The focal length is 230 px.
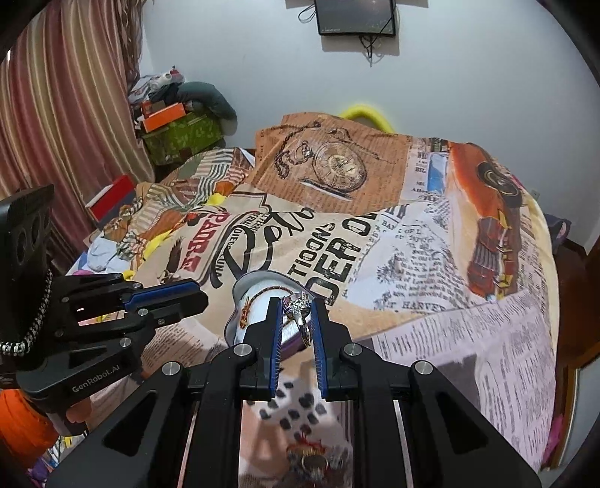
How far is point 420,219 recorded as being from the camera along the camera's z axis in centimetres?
32.3

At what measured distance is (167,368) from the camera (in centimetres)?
6.5

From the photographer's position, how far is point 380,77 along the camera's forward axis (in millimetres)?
922

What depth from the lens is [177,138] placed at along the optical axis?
1251 millimetres

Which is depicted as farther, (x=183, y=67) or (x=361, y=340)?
(x=183, y=67)

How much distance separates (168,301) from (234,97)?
1665 millimetres

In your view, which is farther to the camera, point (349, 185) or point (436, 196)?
point (349, 185)

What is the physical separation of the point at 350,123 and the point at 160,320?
0.684m

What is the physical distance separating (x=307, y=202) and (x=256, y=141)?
0.811ft

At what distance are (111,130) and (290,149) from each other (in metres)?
1.582

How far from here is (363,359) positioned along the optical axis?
2.87 inches

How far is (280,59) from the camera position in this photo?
104.4cm

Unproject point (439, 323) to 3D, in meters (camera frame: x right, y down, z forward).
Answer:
(0.144, 0.074, 0.185)

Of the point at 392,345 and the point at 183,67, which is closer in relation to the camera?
the point at 392,345

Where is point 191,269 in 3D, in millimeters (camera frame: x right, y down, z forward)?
(-139, 29, 299)

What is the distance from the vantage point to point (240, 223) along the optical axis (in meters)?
0.351

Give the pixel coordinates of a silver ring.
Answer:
(298, 308)

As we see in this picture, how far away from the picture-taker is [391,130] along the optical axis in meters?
1.107
